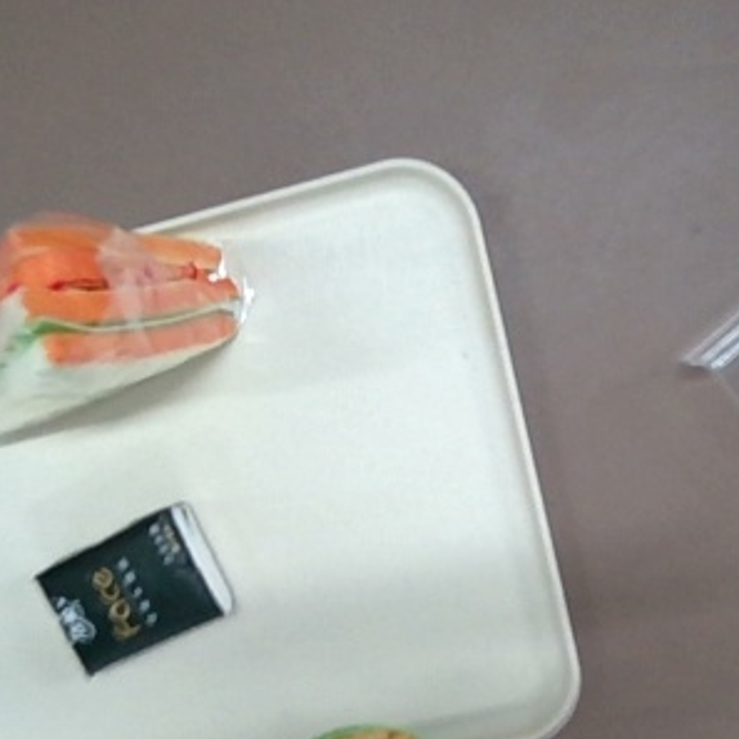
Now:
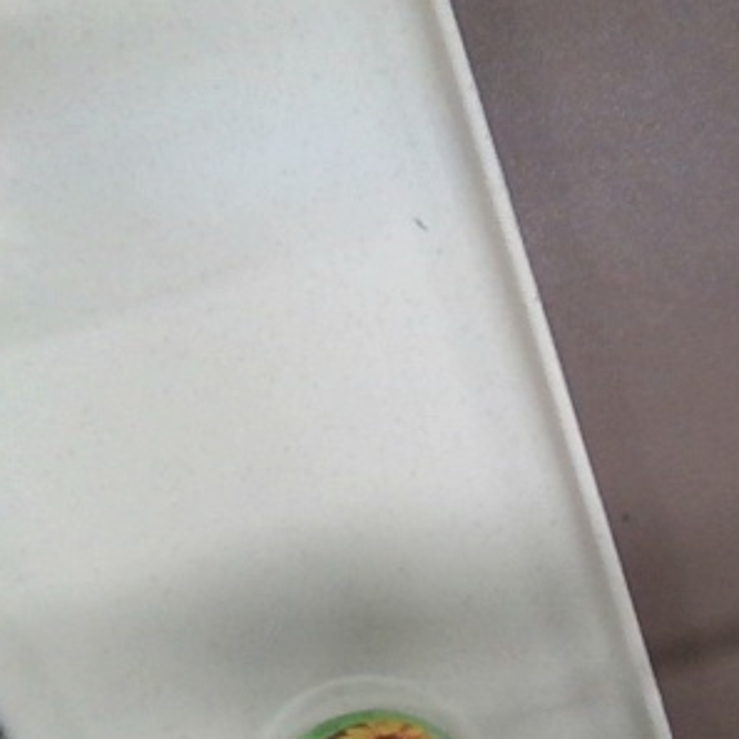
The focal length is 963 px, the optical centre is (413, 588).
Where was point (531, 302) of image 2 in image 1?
[514, 397]
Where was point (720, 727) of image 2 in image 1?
[591, 610]
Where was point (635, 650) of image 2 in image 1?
[552, 568]
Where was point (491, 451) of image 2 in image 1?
[490, 466]
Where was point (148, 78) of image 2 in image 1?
[339, 274]
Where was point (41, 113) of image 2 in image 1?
[285, 285]
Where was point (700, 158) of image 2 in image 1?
[599, 335]
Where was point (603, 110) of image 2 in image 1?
[555, 309]
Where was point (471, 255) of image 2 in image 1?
[488, 371]
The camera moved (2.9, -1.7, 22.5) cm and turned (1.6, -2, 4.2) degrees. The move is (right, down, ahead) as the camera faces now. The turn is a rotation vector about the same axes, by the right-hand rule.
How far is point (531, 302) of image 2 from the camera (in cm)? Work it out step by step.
In image 1: (514, 397)
Lens distortion: small
With the camera's turn undone = (514, 397) rotated by (-1.6, 2, -4.2) degrees = (534, 416)
Parallax in y = 416 − 302 = 114 px
Pixels from centre = 416 − 588 = -172 px
Depth = (focal length × move down − pixels from centre × move ahead) ÷ parallax = (963 × (-1.7) − (-172) × 22.5) ÷ 114 = (-1637.1 − (-3870)) ÷ 114 = 2232.9 ÷ 114 = 19.6 cm
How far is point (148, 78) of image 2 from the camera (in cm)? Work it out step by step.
In image 1: (339, 274)
Lens distortion: small
With the camera's turn undone = (339, 274) rotated by (-1.6, 2, -4.2) degrees = (352, 309)
Parallax in y = 309 − 78 = 231 px
Pixels from centre = 309 − 588 = -279 px
Depth = (focal length × move down − pixels from centre × move ahead) ÷ parallax = (963 × (-1.7) − (-279) × 22.5) ÷ 231 = (-1637.1 − (-6277.5)) ÷ 231 = 4640.4 ÷ 231 = 20.1 cm
